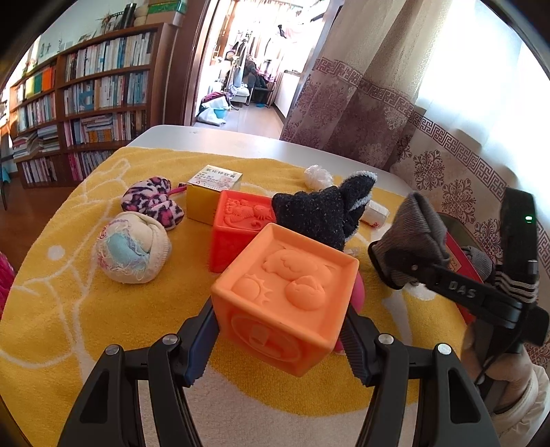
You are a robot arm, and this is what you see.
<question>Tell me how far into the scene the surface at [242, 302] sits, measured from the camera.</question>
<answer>Roughly 8.2 cm.</answer>
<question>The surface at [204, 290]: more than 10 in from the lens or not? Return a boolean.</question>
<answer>false</answer>
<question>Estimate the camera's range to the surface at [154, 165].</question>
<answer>Close to 27.2 cm.</answer>
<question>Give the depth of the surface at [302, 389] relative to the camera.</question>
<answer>It's 12.4 cm away.</answer>
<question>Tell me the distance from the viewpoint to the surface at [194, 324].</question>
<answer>It's about 8.4 cm away.</answer>
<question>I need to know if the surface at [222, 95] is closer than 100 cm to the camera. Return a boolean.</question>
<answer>false</answer>
